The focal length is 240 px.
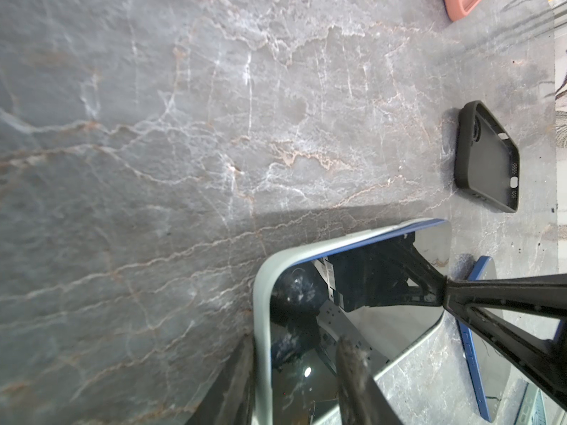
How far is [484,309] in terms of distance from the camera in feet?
0.50

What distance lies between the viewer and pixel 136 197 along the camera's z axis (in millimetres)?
79

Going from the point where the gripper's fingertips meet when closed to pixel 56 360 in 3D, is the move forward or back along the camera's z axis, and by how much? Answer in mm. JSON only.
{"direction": "back", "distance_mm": 25}

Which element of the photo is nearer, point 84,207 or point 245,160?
point 84,207

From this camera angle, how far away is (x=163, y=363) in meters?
0.08

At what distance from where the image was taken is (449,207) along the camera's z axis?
0.642ft

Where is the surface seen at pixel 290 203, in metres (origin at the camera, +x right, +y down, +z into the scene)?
(0.004, -0.004, 0.111)

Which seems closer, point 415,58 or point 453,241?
point 415,58

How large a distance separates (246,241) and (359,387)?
60mm

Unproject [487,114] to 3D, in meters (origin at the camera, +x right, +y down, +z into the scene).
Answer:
(0.192, -0.086, 0.214)

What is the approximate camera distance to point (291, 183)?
0.11 metres

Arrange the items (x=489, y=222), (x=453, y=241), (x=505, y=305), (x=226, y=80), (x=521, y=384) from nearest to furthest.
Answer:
(x=226, y=80) < (x=505, y=305) < (x=453, y=241) < (x=489, y=222) < (x=521, y=384)

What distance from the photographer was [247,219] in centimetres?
9.9

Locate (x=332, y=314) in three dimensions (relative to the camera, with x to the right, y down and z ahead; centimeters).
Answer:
(2.4, 4.6, 11.4)

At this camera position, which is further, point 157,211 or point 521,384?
point 521,384

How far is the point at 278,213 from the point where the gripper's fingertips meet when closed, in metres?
0.05

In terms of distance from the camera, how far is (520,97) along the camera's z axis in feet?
1.02

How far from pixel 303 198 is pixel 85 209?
0.264 feet

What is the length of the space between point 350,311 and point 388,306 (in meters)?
0.03

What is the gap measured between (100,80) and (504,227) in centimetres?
37.6

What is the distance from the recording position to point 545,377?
0.428 feet

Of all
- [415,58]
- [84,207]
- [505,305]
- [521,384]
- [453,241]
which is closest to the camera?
[84,207]

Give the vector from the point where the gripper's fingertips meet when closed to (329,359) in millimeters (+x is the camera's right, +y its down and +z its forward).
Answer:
(19, 15, 17)

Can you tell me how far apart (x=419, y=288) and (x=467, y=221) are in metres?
0.11

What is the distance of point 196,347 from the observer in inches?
3.50

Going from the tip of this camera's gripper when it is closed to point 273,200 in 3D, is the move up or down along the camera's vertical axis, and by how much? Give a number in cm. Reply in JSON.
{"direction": "up", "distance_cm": 5.5}

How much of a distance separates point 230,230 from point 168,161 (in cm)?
3.2
